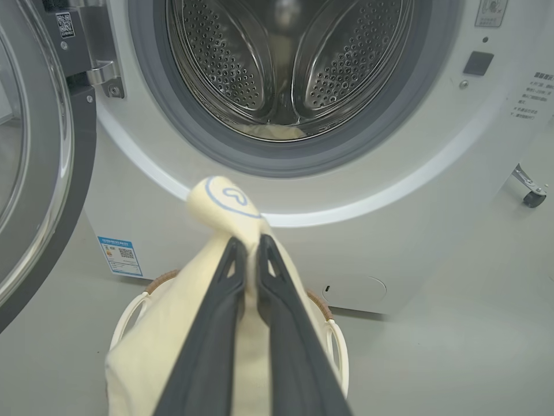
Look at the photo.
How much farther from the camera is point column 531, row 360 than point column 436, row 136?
0.224 meters

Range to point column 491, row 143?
0.326 meters

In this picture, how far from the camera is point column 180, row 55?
0.316 meters

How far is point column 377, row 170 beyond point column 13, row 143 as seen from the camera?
0.169 meters

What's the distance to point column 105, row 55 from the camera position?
0.289 meters

